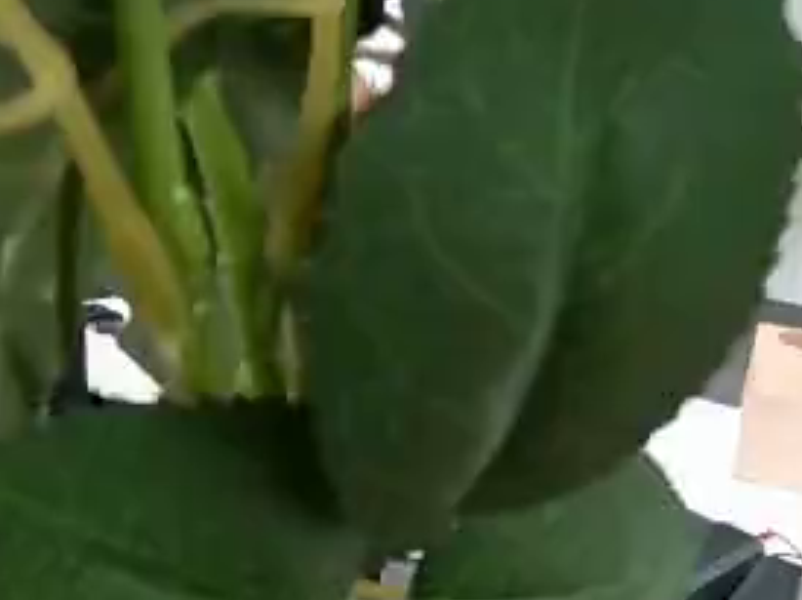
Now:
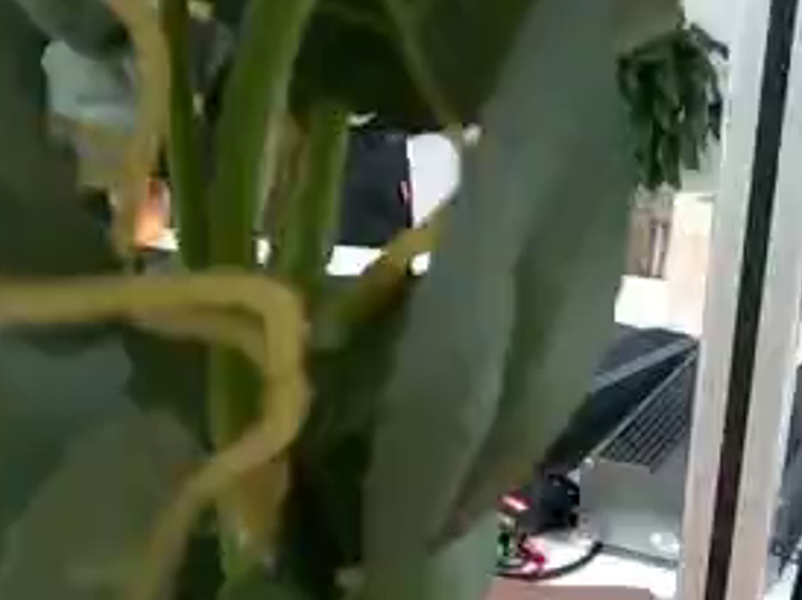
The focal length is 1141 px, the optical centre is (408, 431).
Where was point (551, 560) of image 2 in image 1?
out of view
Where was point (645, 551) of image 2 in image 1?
out of view
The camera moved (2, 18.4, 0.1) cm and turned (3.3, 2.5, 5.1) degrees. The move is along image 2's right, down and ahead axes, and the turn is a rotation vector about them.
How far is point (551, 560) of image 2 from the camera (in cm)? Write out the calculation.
In image 1: out of view, so can't triangulate
Depth ~ 66.9 cm
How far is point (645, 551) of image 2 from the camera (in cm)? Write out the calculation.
In image 1: out of view, so can't triangulate
Depth ~ 66.9 cm
